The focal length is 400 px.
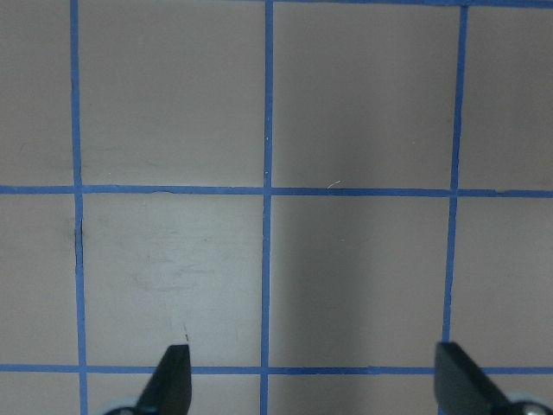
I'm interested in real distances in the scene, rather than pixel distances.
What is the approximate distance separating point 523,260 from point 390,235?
0.593 ft

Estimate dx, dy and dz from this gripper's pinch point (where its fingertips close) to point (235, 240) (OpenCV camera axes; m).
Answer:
(-0.070, -0.014, 0.357)

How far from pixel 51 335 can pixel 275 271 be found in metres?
0.31

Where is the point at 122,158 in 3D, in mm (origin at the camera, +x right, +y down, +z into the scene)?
(-201, -61, 507)

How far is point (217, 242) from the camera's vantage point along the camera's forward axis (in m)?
0.52

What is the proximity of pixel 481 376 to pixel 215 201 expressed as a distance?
42.3 centimetres

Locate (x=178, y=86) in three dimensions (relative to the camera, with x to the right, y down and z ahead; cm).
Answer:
(-12.8, -15.1, 50.0)

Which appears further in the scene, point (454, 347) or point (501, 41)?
point (501, 41)

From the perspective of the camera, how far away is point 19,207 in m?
0.51

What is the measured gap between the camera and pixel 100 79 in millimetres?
498

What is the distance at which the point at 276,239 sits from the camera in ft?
1.70

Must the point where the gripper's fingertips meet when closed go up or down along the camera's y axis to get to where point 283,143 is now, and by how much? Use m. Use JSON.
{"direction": "up", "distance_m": 0.140}

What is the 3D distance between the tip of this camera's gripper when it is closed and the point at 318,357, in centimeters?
40.0

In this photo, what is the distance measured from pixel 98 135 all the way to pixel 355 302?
0.39m

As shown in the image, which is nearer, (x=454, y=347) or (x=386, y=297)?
(x=454, y=347)

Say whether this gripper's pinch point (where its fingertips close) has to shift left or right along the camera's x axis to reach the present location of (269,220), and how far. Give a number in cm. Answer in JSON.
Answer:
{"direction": "left", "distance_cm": 2.6}

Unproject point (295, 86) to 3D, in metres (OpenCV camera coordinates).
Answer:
(0.019, -0.151, 0.503)

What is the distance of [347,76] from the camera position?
50.3 centimetres

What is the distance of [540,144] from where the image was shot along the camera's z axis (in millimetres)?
514

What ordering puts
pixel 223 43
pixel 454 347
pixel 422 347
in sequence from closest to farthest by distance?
pixel 454 347
pixel 223 43
pixel 422 347

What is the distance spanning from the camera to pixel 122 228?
51.4 cm

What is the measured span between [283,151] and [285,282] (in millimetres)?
170

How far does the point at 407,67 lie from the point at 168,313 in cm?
44.0

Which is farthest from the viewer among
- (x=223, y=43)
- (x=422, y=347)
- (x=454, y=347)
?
(x=422, y=347)

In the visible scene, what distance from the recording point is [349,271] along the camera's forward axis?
1.717 feet

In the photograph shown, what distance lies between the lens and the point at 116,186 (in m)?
0.51
